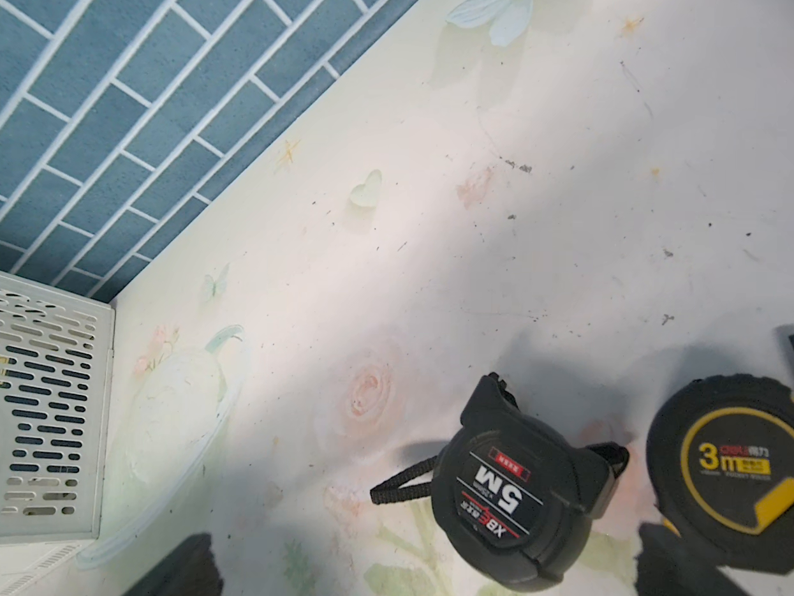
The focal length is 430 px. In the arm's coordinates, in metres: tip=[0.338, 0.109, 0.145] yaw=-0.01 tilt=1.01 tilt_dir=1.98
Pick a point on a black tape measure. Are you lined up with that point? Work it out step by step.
Black tape measure: at (518, 490)
Going straight down, the gripper lands at: (552, 531)
Gap right in the image ≈ -0.012 m
Gap up in the image ≈ 0.015 m
Image right, in the arm's axes = (cos(yaw), sin(yaw)) = (cos(-0.01), sin(-0.01)) = (1.000, -0.010)
Image up, in the arm's axes = (-sin(yaw), cos(yaw)) = (0.010, 1.000)
Move = gap right · image right + gap up · image up = -0.012 · (1.000, -0.010) + 0.015 · (0.010, 1.000) = (-0.012, 0.015) m
New position = tip + move = (0.338, 0.109) + (-0.012, 0.015) = (0.326, 0.124) m
Distance to move = √((-0.012)² + 0.015²) = 0.019 m
Lined up (within 0.02 m)? 0.019 < 0.02, so yes
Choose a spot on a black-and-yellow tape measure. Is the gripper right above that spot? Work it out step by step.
Black-and-yellow tape measure: at (756, 458)
Going straight down, the gripper lands at: (552, 531)
Gap right in the image ≈ 0.071 m
Gap up in the image ≈ 0.024 m
Image right, in the arm's axes = (cos(yaw), sin(yaw)) = (cos(-0.01), sin(-0.01)) = (1.000, -0.010)
Image up, in the arm's axes = (-sin(yaw), cos(yaw)) = (0.010, 1.000)
Move = gap right · image right + gap up · image up = 0.071 · (1.000, -0.010) + 0.024 · (0.010, 1.000) = (0.071, 0.023) m
New position = tip + move = (0.338, 0.109) + (0.071, 0.023) = (0.409, 0.132) m
Distance to move = √(0.071² + 0.023²) = 0.075 m
Lined up (within 0.02 m)? 0.075 ≥ 0.02, so no
